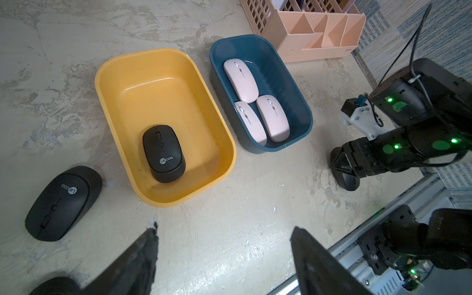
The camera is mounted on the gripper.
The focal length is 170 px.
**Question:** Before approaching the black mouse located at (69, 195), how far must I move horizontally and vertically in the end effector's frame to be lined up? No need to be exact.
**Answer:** 22 cm to the left, 7 cm down

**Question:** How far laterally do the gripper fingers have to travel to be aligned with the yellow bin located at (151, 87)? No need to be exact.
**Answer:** 16 cm to the left

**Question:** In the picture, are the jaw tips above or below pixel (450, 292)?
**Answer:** above

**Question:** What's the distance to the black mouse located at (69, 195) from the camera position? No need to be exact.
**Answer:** 23 cm

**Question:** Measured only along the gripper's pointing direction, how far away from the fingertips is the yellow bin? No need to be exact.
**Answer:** 28 cm

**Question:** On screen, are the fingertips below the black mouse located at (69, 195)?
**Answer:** yes

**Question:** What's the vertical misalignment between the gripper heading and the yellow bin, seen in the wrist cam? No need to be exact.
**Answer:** 3 cm up

